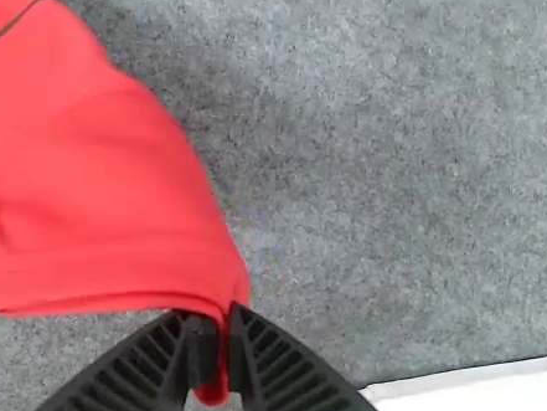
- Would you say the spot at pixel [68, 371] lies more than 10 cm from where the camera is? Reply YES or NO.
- YES.
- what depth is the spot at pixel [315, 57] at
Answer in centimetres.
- That's 30.5 cm.
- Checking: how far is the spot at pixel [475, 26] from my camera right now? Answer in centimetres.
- Close to 33.2 cm.
